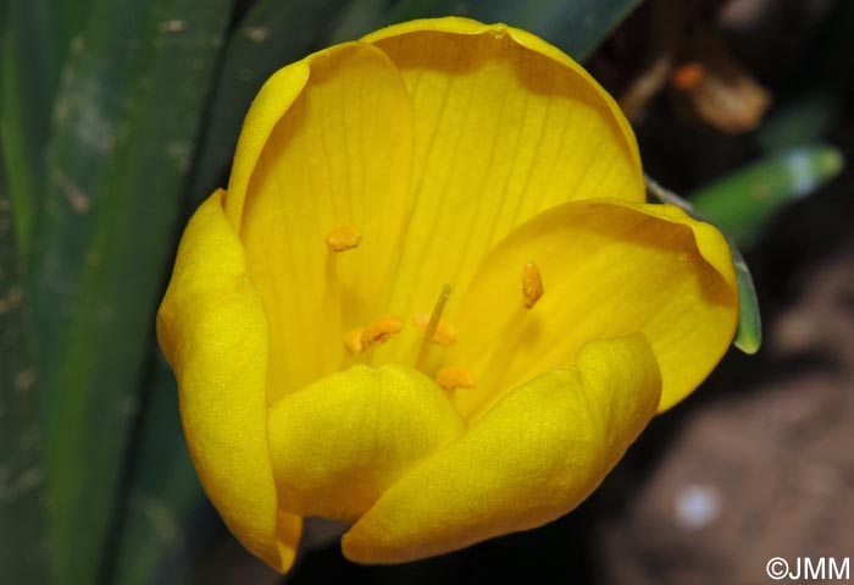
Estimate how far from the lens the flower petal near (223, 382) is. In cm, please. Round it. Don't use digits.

Fifteen centimetres

